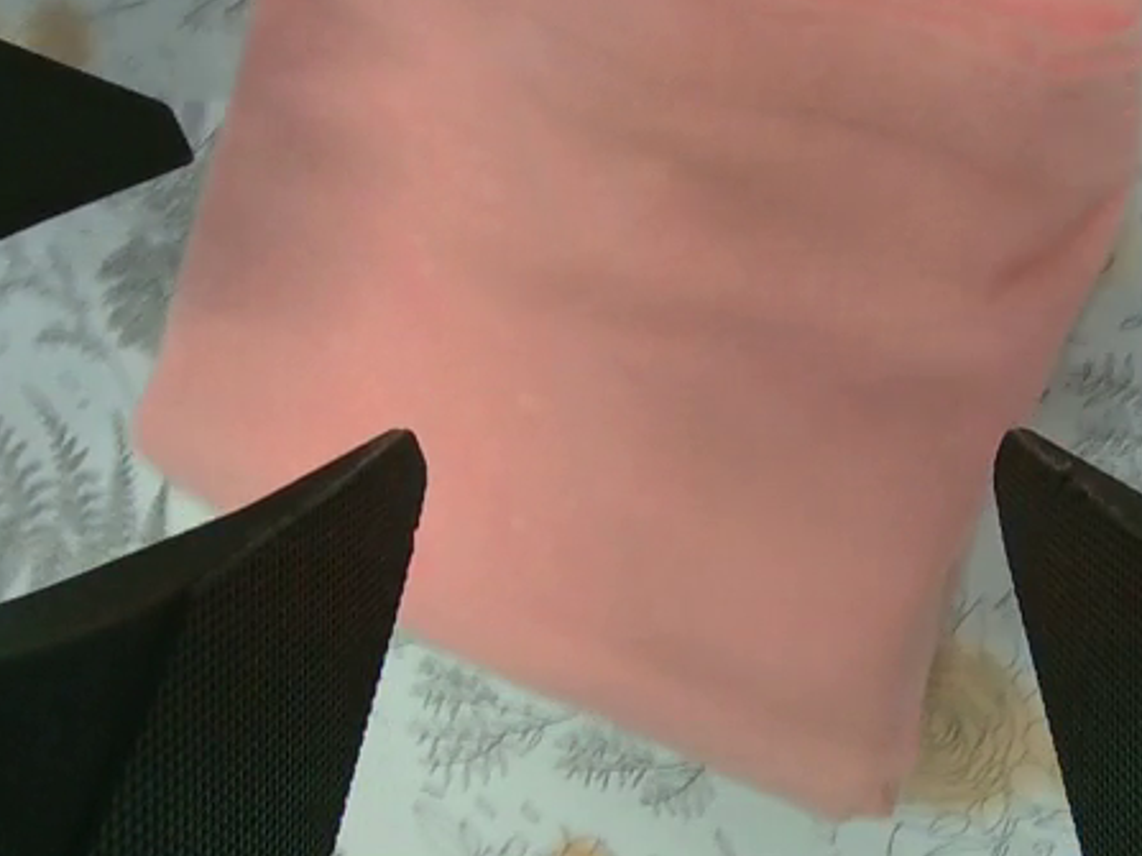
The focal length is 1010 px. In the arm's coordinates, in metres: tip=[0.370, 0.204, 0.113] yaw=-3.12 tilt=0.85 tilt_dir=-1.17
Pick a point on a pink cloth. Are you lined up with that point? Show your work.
Pink cloth: pixel (678, 157)
Spot straight below the gripper: (851, 375)
Gap right in the image: about -0.040 m
Gap up in the image: about 0.049 m
Image right, in the arm's axes = (cos(yaw), sin(yaw)) = (cos(-3.12), sin(-3.12)) = (-1.000, -0.022)
Image up, in the arm's axes = (-sin(yaw), cos(yaw)) = (0.022, -1.000)
Move = gap right * image right + gap up * image up = -0.040 * (-1.000, -0.022) + 0.049 * (0.022, -1.000) = (0.041, -0.048) m
New position = tip + move = (0.370, 0.204) + (0.041, -0.048) = (0.411, 0.156) m
Length of the move = sqrt(0.041^2 + (-0.048)^2) = 0.063 m
Lined up (within 0.02 m)? 0.063 >= 0.02, so no
